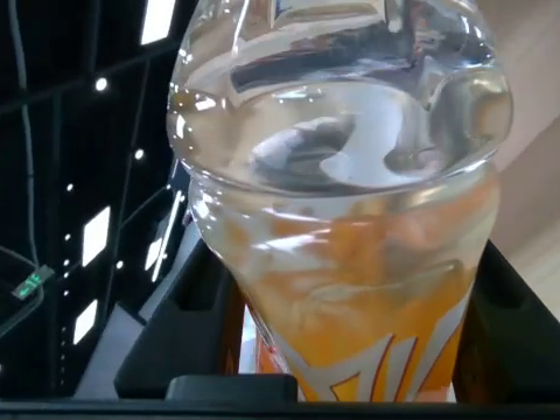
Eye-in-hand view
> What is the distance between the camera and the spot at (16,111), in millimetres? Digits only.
2232
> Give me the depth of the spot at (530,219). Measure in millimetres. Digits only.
289
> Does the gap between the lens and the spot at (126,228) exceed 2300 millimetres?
Yes.
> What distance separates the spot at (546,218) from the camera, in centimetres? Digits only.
27.1
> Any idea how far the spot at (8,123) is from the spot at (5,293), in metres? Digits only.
1.238
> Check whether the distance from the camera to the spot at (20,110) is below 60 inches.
No.
